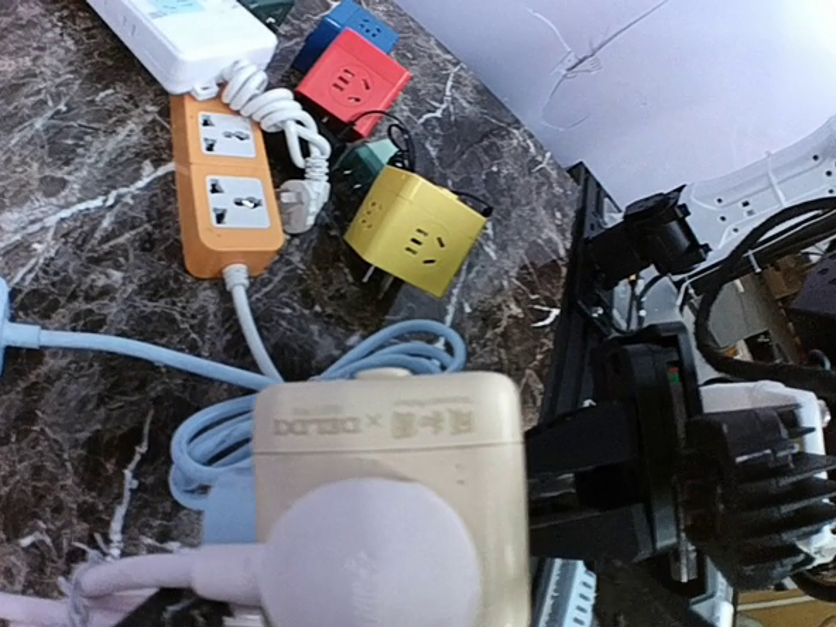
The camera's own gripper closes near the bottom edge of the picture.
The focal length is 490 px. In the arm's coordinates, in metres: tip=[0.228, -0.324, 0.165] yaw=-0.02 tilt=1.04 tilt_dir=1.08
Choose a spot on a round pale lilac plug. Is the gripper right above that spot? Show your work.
Round pale lilac plug: pixel (372, 579)
Where the gripper would land: (215, 568)
Error right in the picture ≈ -0.022 m (measured in the arm's xy plane; from this camera angle, the point appears right of the landing spot)
Error up in the picture ≈ 0.006 m (measured in the arm's xy plane; from this camera angle, the point appears below the landing spot)
Picture right, in the arm's axes = (cos(yaw), sin(yaw)) = (cos(-0.02), sin(-0.02)) = (1.000, -0.020)
Picture up, in the arm's axes = (-sin(yaw), cos(yaw)) = (0.020, 1.000)
Move = error right × picture right + error up × picture up = -0.022 × (1.000, -0.020) + 0.006 × (0.020, 1.000) = (-0.022, 0.006) m
New position = tip + move = (0.228, -0.324) + (-0.022, 0.006) = (0.206, -0.318) m
Length of the move = √((-0.022)² + 0.006²) = 0.023 m
Lined up (within 0.02 m)? 0.023 ≥ 0.02, so no
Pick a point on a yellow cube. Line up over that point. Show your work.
Yellow cube: pixel (414, 233)
Where the gripper would land: (215, 568)
Error right in the picture ≈ 0.075 m
Error up in the picture ≈ 0.187 m
Picture right, in the arm's axes = (cos(yaw), sin(yaw)) = (cos(-0.02), sin(-0.02)) = (1.000, -0.020)
Picture up, in the arm's axes = (-sin(yaw), cos(yaw)) = (0.020, 1.000)
Move = error right × picture right + error up × picture up = 0.075 × (1.000, -0.020) + 0.187 × (0.020, 1.000) = (0.079, 0.185) m
New position = tip + move = (0.228, -0.324) + (0.079, 0.185) = (0.307, -0.139) m
Length of the move = √(0.079² + 0.185²) = 0.201 m
Lined up before the move (within 0.02 m)? 0.201 ≥ 0.02, so no
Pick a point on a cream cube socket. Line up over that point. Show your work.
Cream cube socket: pixel (390, 435)
Where the gripper would land: (215, 568)
Error right in the picture ≈ -0.013 m (measured in the arm's xy plane; from this camera angle, the point appears right of the landing spot)
Error up in the picture ≈ 0.033 m
Picture right, in the arm's axes = (cos(yaw), sin(yaw)) = (cos(-0.02), sin(-0.02)) = (1.000, -0.020)
Picture up, in the arm's axes = (-sin(yaw), cos(yaw)) = (0.020, 1.000)
Move = error right × picture right + error up × picture up = -0.013 × (1.000, -0.020) + 0.033 × (0.020, 1.000) = (-0.012, 0.033) m
New position = tip + move = (0.228, -0.324) + (-0.012, 0.033) = (0.216, -0.291) m
Length of the move = √((-0.012)² + 0.033²) = 0.035 m
Lined up before the move (within 0.02 m)? 0.035 ≥ 0.02, so no
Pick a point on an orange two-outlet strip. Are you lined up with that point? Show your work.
Orange two-outlet strip: pixel (223, 184)
Where the gripper would land: (215, 568)
Error right in the picture ≈ -0.034 m
Error up in the picture ≈ 0.192 m
Picture right, in the arm's axes = (cos(yaw), sin(yaw)) = (cos(-0.02), sin(-0.02)) = (1.000, -0.020)
Picture up, in the arm's axes = (-sin(yaw), cos(yaw)) = (0.020, 1.000)
Move = error right × picture right + error up × picture up = -0.034 × (1.000, -0.020) + 0.192 × (0.020, 1.000) = (-0.030, 0.193) m
New position = tip + move = (0.228, -0.324) + (-0.030, 0.193) = (0.198, -0.131) m
Length of the move = √((-0.030)² + 0.193²) = 0.195 m
Lined up (within 0.02 m)? 0.195 ≥ 0.02, so no
